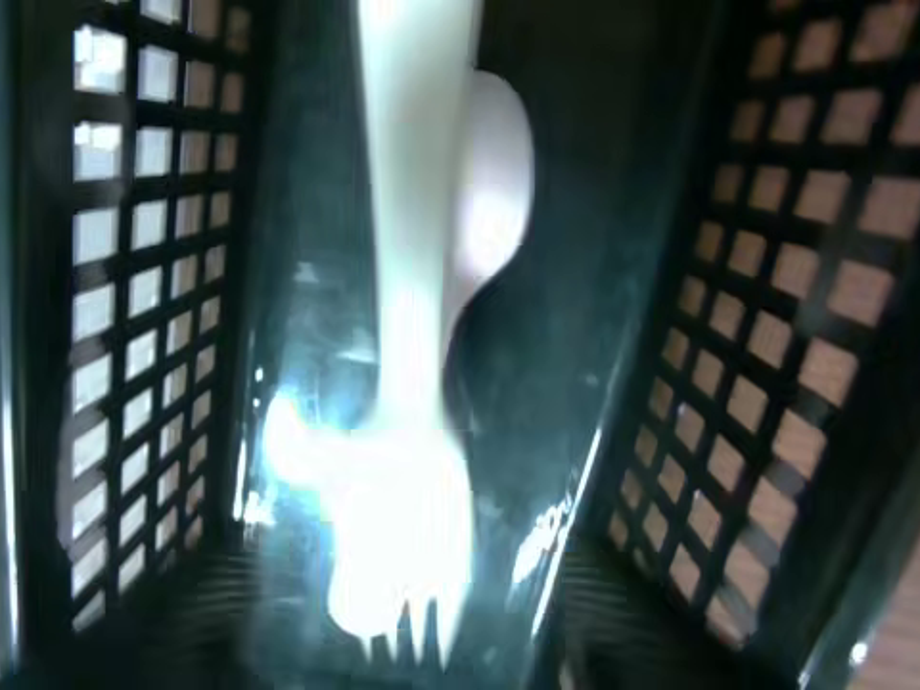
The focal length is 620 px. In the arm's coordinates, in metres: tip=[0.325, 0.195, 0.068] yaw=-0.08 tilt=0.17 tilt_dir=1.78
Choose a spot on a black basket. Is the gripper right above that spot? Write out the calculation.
Black basket: pixel (742, 261)
Spot straight below the gripper: (421, 397)
Gap right in the picture ≈ 0.066 m
Gap up in the picture ≈ 0.042 m
Picture right, in the arm's axes = (cos(yaw), sin(yaw)) = (cos(-0.08), sin(-0.08)) = (0.997, -0.080)
Picture up, in the arm's axes = (-sin(yaw), cos(yaw)) = (0.080, 0.997)
Move = gap right * picture right + gap up * picture up = 0.066 * (0.997, -0.080) + 0.042 * (0.080, 0.997) = (0.069, 0.037) m
Target = tip + move = (0.325, 0.195) + (0.069, 0.037) = (0.394, 0.232) m
Length of the move = sqrt(0.069^2 + 0.037^2) = 0.078 m
Lined up (within 0.02 m)? 0.078 >= 0.02, so no
